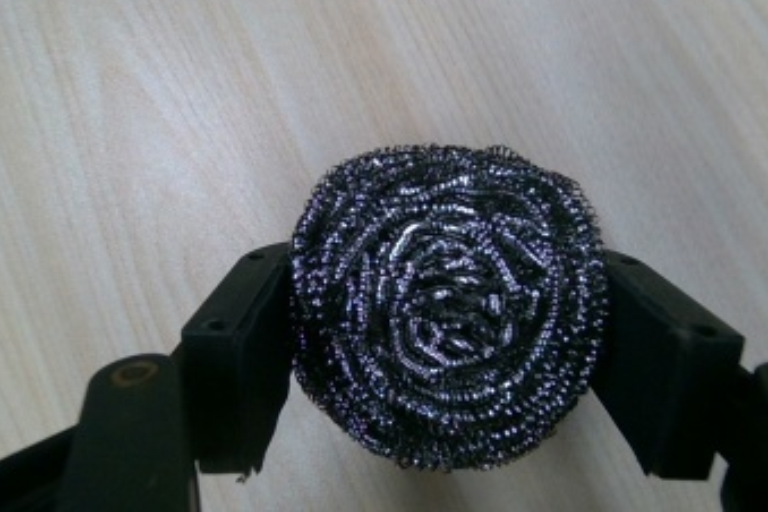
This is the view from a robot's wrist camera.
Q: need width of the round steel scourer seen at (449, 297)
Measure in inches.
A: 1.8 inches
